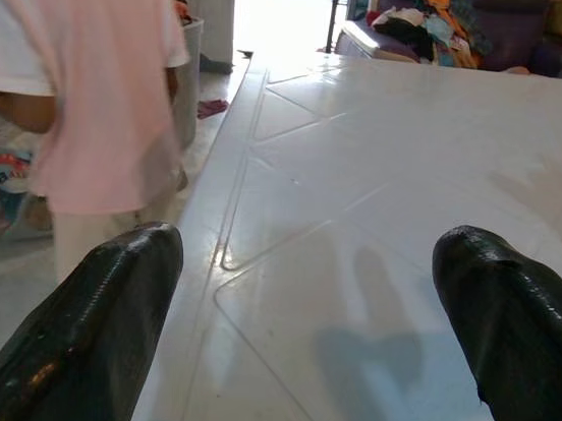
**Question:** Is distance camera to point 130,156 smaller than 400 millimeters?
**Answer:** Nope.

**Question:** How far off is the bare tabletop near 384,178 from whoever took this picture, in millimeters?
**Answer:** Around 333 millimeters.

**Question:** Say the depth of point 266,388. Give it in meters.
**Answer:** 0.170 meters.

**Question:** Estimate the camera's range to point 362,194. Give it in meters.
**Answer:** Somewhere near 0.310 meters.

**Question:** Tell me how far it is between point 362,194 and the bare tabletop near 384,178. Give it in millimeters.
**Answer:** Somewhere around 35 millimeters.

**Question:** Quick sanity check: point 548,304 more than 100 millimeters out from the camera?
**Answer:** Nope.

